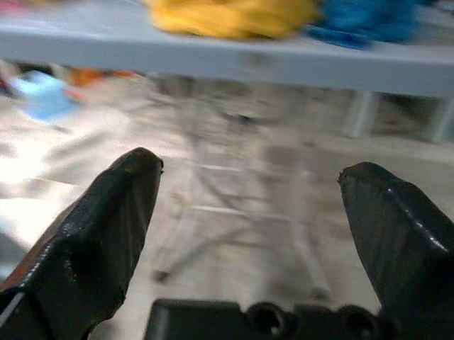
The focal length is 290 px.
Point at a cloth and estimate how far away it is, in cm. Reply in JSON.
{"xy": [238, 19], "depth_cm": 36.5}
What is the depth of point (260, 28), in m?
0.360
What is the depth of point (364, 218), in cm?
8.4
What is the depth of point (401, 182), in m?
0.078
